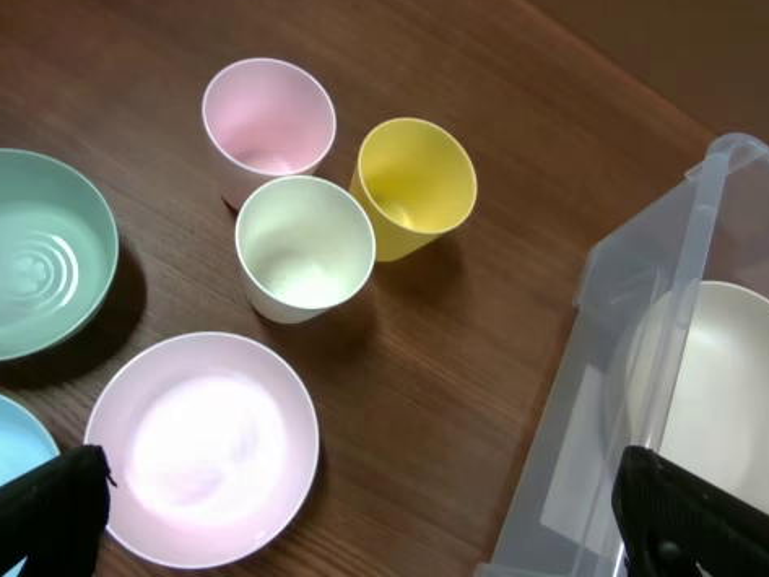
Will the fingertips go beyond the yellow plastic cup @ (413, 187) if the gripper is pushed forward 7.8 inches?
No.
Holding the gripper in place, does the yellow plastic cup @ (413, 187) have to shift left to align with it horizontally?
Yes.
